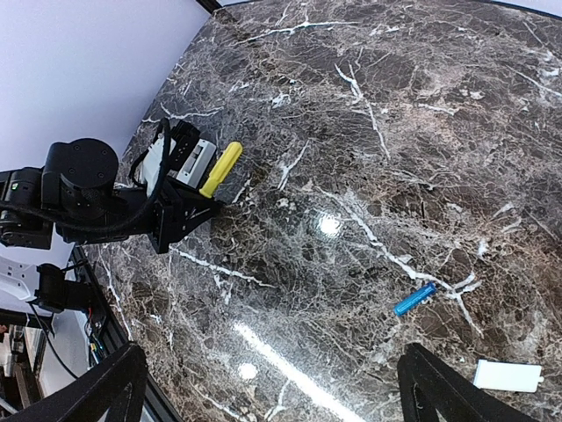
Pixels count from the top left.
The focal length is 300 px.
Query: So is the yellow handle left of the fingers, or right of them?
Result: left
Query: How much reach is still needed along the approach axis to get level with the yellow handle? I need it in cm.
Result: 31.3
